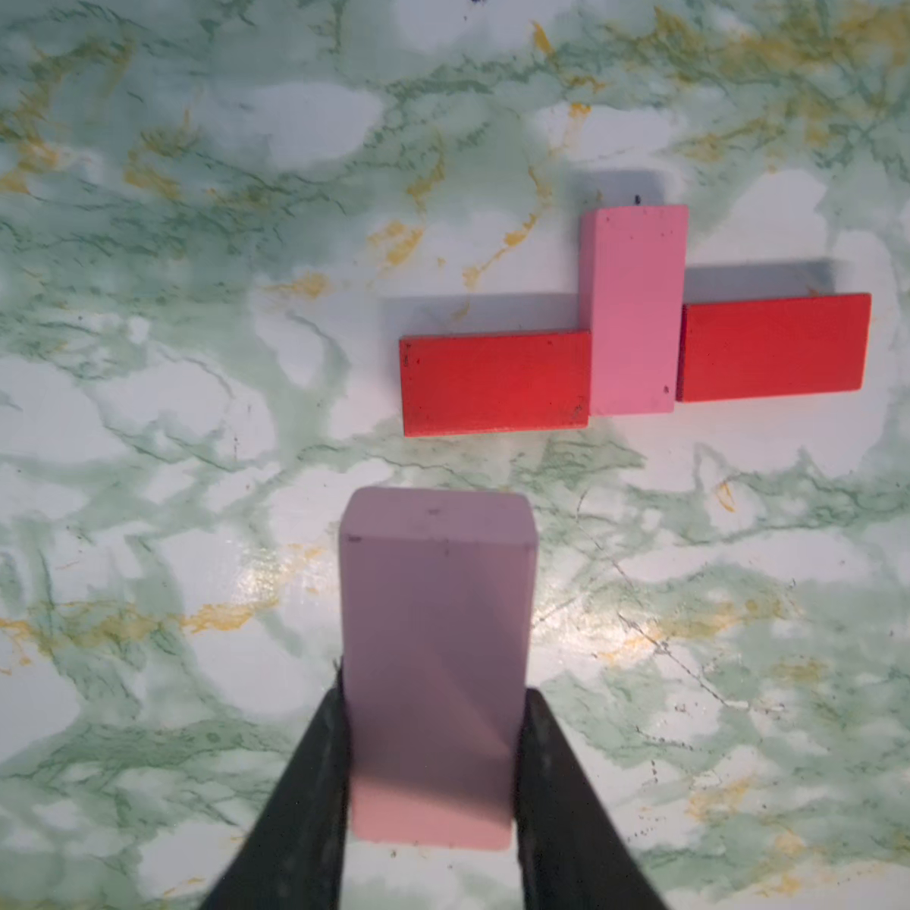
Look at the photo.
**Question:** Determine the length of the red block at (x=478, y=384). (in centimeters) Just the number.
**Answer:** 6.1

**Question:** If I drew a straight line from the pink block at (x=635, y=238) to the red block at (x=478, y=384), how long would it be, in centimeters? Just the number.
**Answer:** 6.3

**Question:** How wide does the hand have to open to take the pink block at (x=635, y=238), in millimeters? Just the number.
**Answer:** 32

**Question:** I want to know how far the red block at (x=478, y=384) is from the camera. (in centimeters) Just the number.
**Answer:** 16.7

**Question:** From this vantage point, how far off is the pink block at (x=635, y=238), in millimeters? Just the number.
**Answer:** 157

